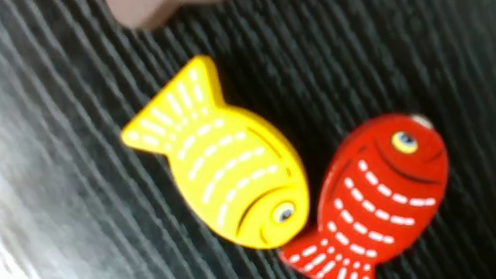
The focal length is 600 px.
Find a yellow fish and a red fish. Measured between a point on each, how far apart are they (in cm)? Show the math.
Yellow fish: at (224, 177), depth ≈ 12.5 cm
Red fish: at (374, 204), depth ≈ 12.6 cm
Difference in the image plane ≈ 3.1 cm
Depth difference = 12.6 − 12.5 = 0.1 cm
Distance = √(difference in the image plane² + depth difference²) = √(3.1² + 0.1²) = 3.1 cm
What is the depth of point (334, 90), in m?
0.132
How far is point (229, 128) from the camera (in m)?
0.123
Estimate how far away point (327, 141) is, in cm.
13.5
